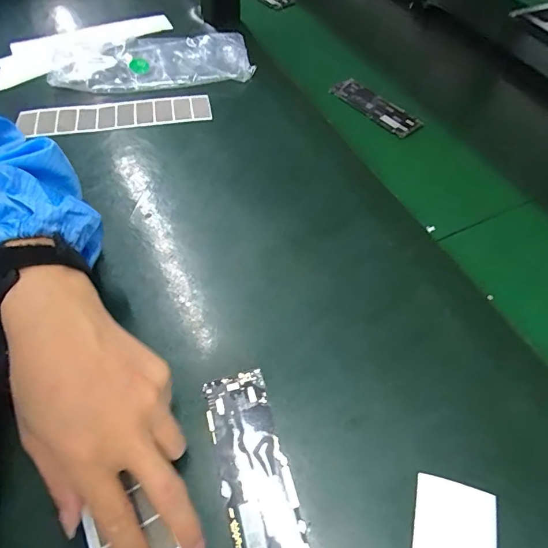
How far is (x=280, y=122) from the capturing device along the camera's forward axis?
478mm

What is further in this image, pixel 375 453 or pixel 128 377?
pixel 375 453

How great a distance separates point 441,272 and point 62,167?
32.2cm

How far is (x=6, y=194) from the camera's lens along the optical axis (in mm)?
259

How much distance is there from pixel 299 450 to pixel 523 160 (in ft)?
1.456

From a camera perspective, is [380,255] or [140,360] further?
[380,255]

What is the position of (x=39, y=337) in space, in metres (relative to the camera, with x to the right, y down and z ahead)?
(-0.129, 0.035, 0.221)

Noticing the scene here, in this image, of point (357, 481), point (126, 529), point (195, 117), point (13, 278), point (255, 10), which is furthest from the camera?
point (255, 10)

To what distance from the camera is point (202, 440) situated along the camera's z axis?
0.891 ft

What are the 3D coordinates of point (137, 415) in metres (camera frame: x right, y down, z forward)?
(-0.073, 0.076, 0.214)

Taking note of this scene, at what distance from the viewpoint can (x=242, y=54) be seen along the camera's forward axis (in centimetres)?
52.6

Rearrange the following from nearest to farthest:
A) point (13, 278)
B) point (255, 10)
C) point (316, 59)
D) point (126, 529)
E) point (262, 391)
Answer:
point (126, 529)
point (13, 278)
point (262, 391)
point (316, 59)
point (255, 10)

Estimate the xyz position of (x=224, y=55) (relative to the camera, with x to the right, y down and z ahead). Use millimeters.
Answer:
(-65, -286, 527)

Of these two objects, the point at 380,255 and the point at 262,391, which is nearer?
the point at 262,391

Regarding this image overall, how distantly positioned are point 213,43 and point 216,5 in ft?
0.219

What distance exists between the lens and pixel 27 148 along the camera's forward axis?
28.9 centimetres

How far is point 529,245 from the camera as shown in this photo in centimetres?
38.3

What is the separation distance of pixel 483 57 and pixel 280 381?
1.856 ft

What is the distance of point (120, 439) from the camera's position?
20.5 centimetres

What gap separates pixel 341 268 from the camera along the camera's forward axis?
361 mm

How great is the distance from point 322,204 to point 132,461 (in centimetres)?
28.7

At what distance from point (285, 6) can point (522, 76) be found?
368mm

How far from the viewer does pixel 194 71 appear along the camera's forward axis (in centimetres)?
50.9
